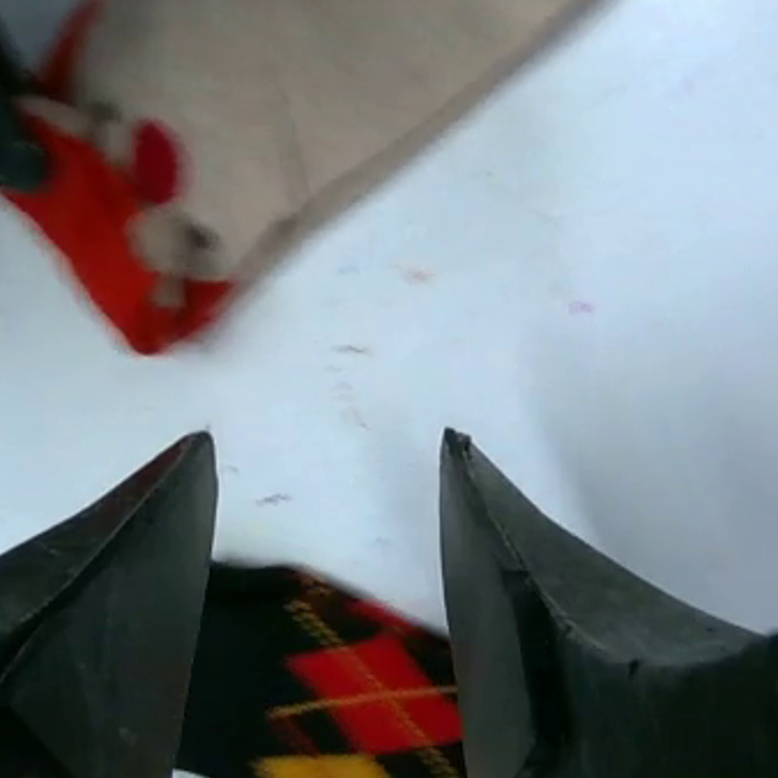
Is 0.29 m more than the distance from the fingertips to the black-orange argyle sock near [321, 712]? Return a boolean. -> True
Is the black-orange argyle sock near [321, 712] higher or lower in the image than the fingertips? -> Lower
